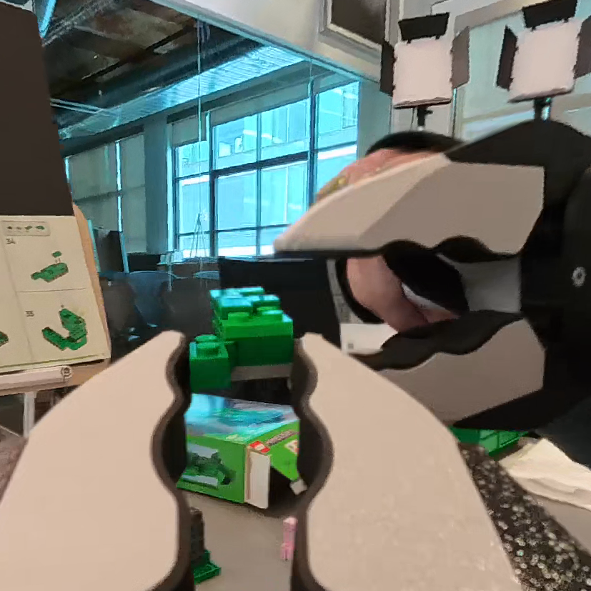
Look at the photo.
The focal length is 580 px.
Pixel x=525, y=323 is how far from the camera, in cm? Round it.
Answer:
approx. 19 cm
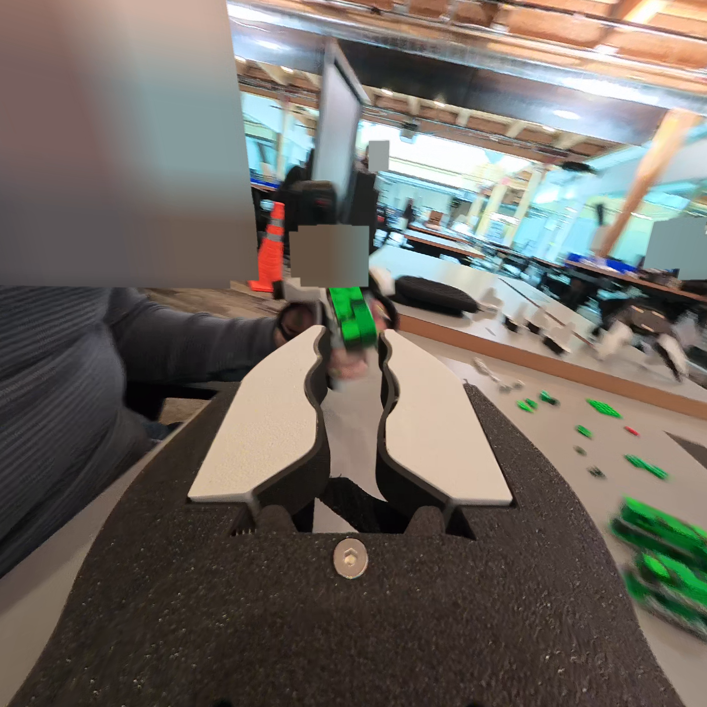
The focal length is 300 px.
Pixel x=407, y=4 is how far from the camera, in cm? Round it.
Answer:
approx. 356 cm
